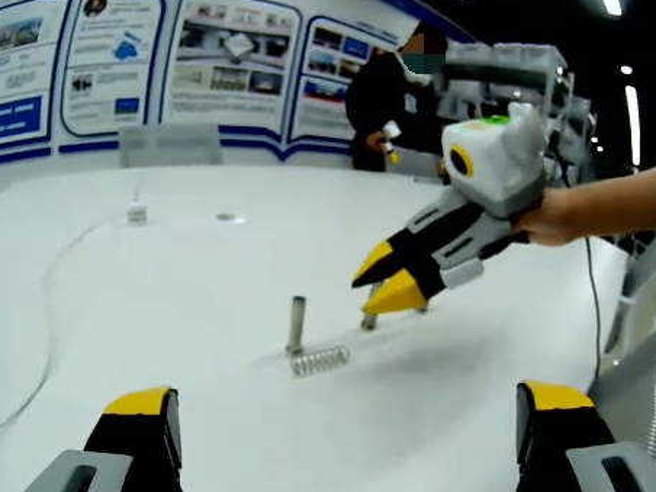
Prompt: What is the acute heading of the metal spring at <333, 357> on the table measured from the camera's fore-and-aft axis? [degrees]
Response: about 57 degrees

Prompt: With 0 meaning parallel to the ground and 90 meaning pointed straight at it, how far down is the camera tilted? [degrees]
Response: about 23 degrees

